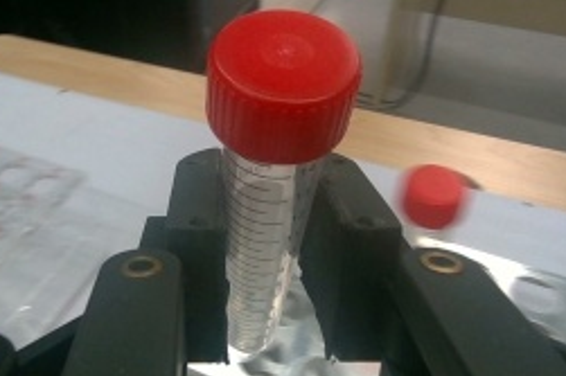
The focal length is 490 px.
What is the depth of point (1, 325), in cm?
27.8
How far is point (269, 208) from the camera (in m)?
0.08
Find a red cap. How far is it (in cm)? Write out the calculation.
Position in the image: (283, 55)
Opposite edges: (284, 12), (284, 163)
Span in the image = 163 - 12 = 151 px
Actual span ≈ 2.0 cm
Distance from the camera = focal length × actual span / span in the image = 490 × 2.0 / 151 = 6.5 cm
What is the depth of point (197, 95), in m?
0.49
